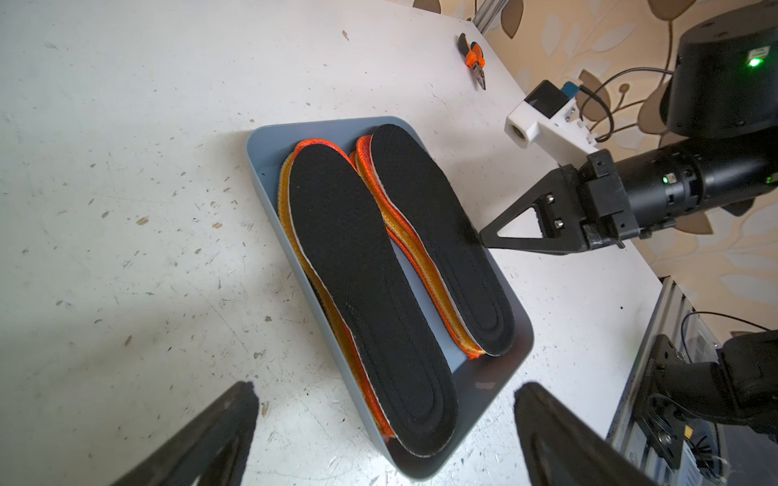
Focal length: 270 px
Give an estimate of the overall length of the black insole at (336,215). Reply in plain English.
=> Around 23.7 centimetres, longest side.
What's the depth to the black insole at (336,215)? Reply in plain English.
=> Looks like 22.2 centimetres.
